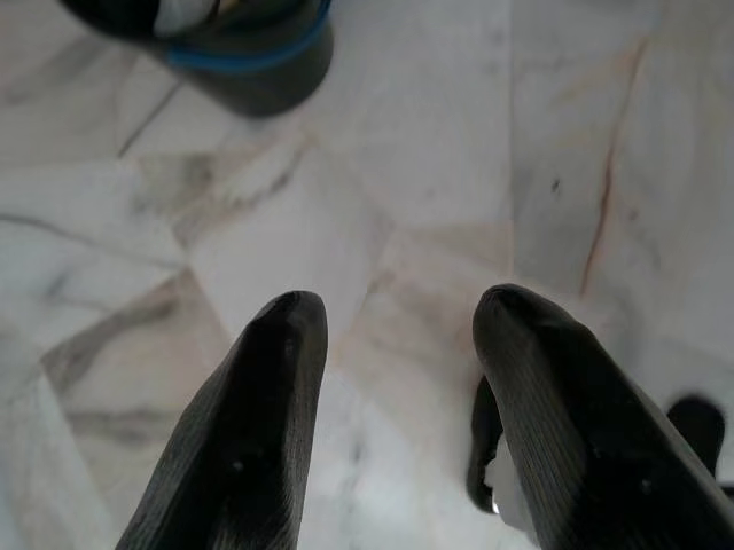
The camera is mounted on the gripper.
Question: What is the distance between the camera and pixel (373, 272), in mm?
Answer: Approx. 718 mm.

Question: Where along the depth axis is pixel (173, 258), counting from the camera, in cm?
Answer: Approx. 79.4 cm.

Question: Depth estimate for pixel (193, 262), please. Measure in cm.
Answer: Approx. 78.3 cm.

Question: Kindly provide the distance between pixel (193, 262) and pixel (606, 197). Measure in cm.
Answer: Approx. 65.7 cm.

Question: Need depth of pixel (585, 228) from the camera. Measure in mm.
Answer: Approx. 676 mm.

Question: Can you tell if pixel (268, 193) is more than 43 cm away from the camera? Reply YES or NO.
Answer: YES.

